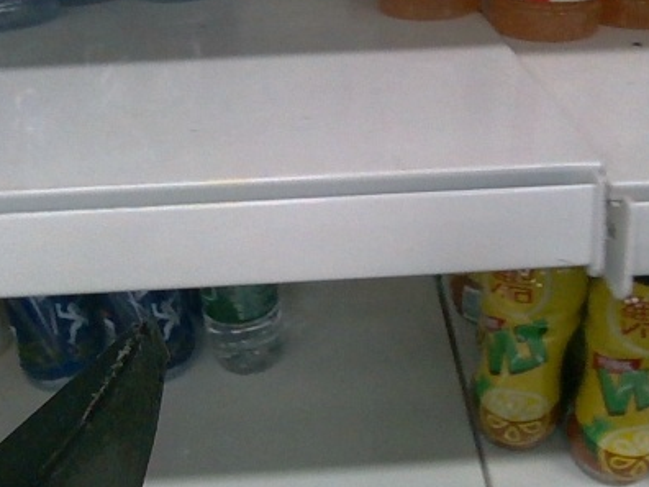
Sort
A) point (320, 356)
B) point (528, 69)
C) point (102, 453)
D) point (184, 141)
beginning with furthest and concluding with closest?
point (320, 356)
point (528, 69)
point (184, 141)
point (102, 453)

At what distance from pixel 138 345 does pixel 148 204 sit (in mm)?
149

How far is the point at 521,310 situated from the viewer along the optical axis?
1.314ft

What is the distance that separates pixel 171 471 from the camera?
49.8 cm

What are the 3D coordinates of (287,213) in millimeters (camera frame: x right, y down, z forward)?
(-13, -11, 233)

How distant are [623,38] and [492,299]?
0.17 m

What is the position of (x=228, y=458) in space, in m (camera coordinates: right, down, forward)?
(-0.070, 0.159, 0.503)

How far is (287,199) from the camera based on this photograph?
0.23 metres

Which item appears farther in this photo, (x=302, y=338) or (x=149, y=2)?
(x=302, y=338)

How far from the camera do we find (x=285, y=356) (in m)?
0.58

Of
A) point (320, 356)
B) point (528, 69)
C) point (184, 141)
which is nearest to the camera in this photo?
point (184, 141)

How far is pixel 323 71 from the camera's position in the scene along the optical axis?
323 millimetres

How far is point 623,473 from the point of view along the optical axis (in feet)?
1.42

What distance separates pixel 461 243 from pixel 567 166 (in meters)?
0.05

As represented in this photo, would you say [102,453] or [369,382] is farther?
[369,382]

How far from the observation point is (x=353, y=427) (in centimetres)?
51.3

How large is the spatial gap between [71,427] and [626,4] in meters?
0.38

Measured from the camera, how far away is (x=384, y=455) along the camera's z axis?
1.611 ft

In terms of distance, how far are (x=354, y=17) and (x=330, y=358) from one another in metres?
0.29

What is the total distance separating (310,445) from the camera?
1.655ft

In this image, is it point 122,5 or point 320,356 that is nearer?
point 122,5

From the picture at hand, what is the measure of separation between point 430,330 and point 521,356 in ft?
0.55

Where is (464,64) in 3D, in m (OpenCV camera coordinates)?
(0.069, -0.089, 0.317)
